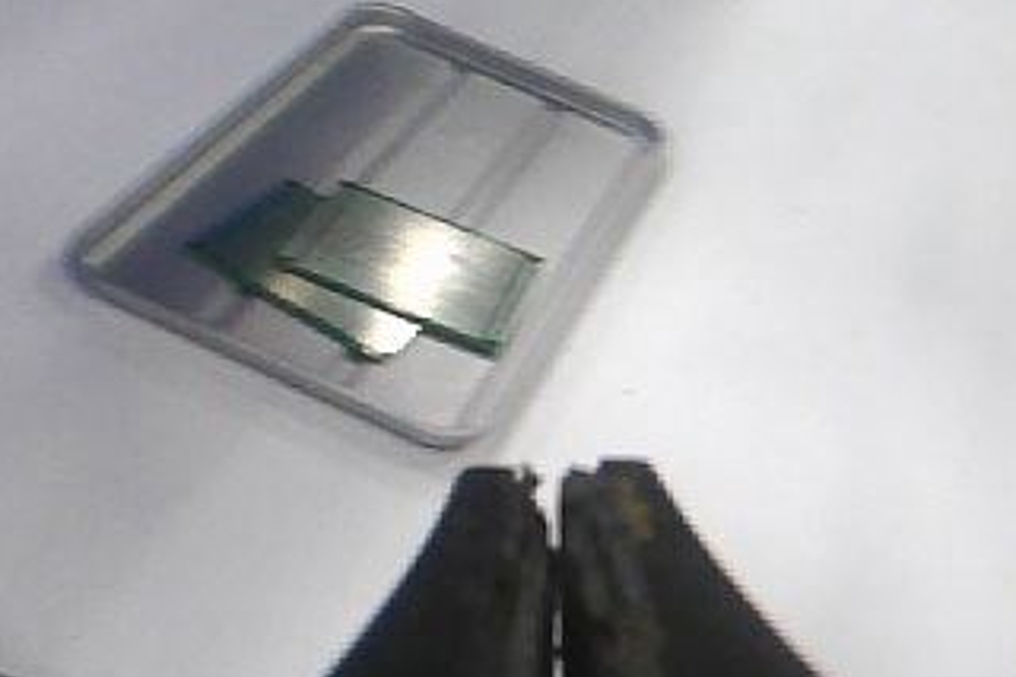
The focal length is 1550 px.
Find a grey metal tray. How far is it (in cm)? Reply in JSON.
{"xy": [401, 106], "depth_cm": 63.1}
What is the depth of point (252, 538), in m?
0.431
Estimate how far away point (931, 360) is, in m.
0.581
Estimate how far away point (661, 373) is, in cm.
53.5
